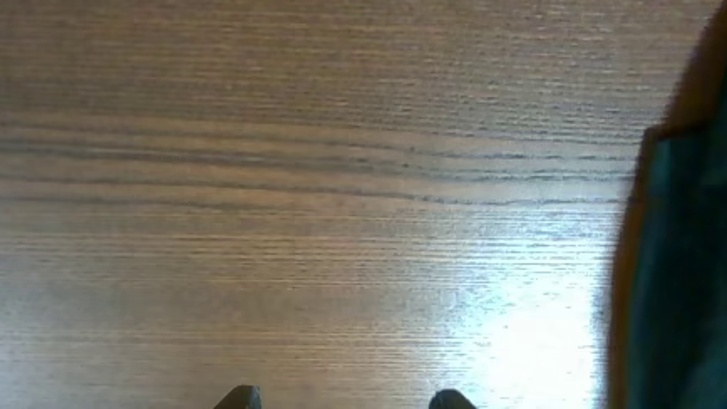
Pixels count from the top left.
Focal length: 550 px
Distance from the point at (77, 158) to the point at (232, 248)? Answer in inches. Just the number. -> 2.8
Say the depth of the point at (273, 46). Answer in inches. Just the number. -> 8.0
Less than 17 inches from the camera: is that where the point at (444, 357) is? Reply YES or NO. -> YES
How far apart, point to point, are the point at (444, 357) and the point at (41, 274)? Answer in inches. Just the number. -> 7.4
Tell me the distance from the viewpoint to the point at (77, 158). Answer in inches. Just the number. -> 8.5
